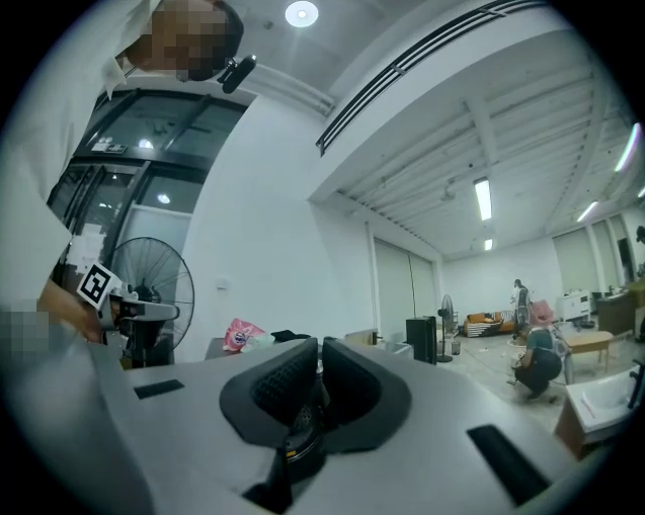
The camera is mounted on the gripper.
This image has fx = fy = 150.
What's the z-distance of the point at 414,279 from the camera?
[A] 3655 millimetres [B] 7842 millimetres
A

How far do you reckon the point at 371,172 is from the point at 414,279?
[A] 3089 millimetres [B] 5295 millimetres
A

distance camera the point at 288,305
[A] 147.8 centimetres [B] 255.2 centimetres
A

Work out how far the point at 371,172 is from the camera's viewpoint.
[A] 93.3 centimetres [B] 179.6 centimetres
B

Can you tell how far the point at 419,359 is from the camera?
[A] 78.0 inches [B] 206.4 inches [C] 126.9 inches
A

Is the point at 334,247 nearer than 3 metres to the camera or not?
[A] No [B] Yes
B

